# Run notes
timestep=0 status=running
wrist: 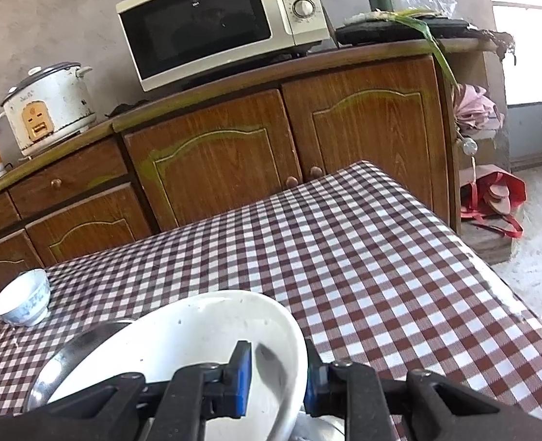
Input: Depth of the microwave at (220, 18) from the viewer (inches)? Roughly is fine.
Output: The microwave at (220, 18) sits 29 inches from the camera.
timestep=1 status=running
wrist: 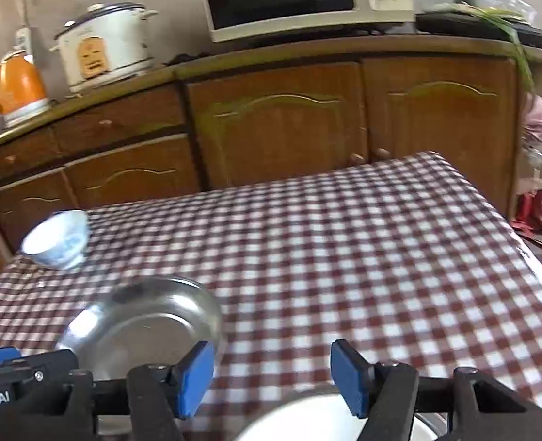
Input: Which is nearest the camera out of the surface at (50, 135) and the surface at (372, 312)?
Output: In the comparison between the surface at (50, 135) and the surface at (372, 312), the closer to the camera is the surface at (372, 312).
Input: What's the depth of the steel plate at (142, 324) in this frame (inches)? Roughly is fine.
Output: The z-distance from the camera to the steel plate at (142, 324) is 16 inches.
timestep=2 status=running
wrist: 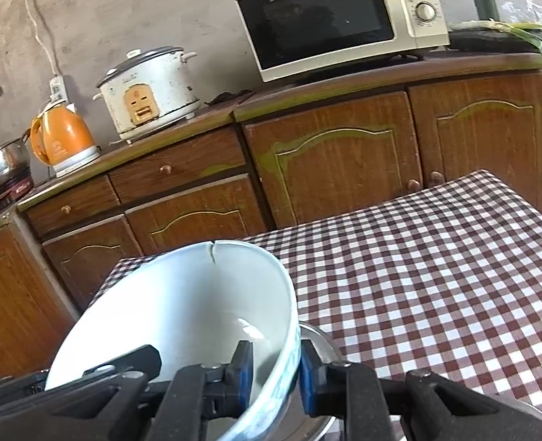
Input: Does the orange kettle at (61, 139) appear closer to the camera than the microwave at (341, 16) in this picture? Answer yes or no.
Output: No.
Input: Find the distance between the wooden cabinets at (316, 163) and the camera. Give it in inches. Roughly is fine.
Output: The estimated depth of the wooden cabinets at (316, 163) from the camera is 32 inches.
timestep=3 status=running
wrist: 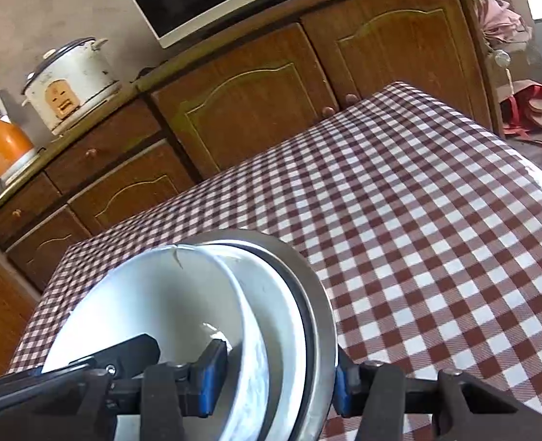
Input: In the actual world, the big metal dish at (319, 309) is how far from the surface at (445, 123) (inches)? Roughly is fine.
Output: The straight-line distance between the big metal dish at (319, 309) and the surface at (445, 123) is 19 inches.
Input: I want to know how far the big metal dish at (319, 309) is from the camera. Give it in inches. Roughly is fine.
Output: The camera depth at the big metal dish at (319, 309) is 5 inches.
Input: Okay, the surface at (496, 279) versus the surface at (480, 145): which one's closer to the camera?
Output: Between the surface at (496, 279) and the surface at (480, 145), the one more in the foreground is the surface at (496, 279).
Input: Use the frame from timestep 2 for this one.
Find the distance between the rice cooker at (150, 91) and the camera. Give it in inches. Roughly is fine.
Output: The camera depth at the rice cooker at (150, 91) is 35 inches.
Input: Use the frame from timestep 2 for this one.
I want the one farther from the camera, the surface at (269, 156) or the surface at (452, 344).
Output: For the surface at (269, 156) versus the surface at (452, 344), the deeper object is the surface at (269, 156).
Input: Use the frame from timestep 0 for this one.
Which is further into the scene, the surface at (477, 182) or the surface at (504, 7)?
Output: Between the surface at (477, 182) and the surface at (504, 7), the object deeper in the scene is the surface at (504, 7).
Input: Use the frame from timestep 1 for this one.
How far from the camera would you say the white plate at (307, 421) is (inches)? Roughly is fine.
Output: The white plate at (307, 421) has a depth from the camera of 9 inches.
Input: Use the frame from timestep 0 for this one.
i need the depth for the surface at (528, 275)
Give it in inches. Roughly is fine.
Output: The distance between the lens and the surface at (528, 275) is 36 inches.
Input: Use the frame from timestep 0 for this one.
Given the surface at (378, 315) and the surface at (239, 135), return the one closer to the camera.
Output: Out of the surface at (378, 315) and the surface at (239, 135), closest to the camera is the surface at (378, 315).
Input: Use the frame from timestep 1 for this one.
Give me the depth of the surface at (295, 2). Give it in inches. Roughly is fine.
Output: The distance from the camera to the surface at (295, 2) is 27 inches.
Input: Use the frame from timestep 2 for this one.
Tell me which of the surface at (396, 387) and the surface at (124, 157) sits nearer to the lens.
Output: Checking the surface at (396, 387) against the surface at (124, 157), the one with less depth is the surface at (396, 387).
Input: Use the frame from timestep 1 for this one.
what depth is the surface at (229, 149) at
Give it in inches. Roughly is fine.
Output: The depth of the surface at (229, 149) is 32 inches.
